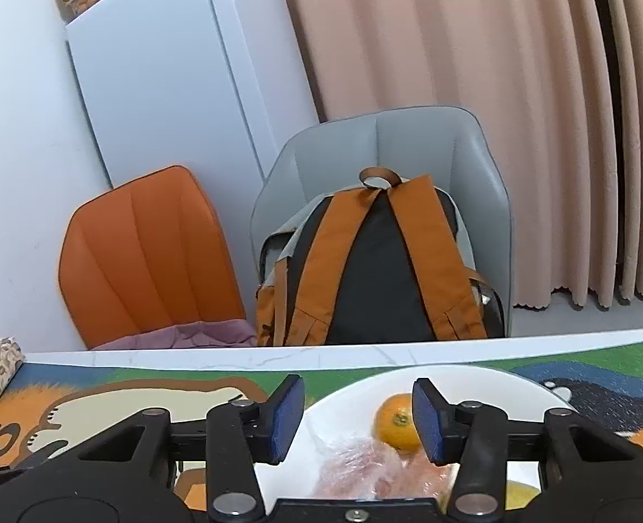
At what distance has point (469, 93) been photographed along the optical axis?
1149 millimetres

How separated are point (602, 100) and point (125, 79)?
4.546 ft

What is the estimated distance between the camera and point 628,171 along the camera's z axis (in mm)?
1065

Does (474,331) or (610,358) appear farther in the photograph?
(474,331)

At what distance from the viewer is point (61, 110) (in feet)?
3.092

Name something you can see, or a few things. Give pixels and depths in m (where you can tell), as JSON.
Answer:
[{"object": "orange-and-black backpack", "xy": [373, 276], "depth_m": 0.577}, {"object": "orange chair", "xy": [146, 254], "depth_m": 0.993}, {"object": "plate", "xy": [339, 414], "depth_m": 0.260}, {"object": "grey chair", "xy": [433, 143], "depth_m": 0.639}, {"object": "wrapped fruit", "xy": [373, 469]}]

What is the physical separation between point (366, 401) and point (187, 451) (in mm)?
193

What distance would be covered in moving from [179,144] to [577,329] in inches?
56.03

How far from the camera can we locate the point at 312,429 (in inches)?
9.94

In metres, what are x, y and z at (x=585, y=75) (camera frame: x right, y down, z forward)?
(0.807, -0.604, 1.000)

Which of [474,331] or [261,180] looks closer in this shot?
[474,331]

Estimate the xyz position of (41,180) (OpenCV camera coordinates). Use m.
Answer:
(-0.737, -0.222, 0.882)

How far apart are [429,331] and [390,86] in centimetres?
96.8

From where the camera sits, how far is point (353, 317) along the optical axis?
0.563 meters

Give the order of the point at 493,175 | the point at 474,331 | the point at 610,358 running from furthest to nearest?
the point at 493,175 > the point at 474,331 > the point at 610,358

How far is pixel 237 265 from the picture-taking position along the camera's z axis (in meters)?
1.027

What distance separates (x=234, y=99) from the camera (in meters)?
0.904

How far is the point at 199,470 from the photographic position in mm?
281
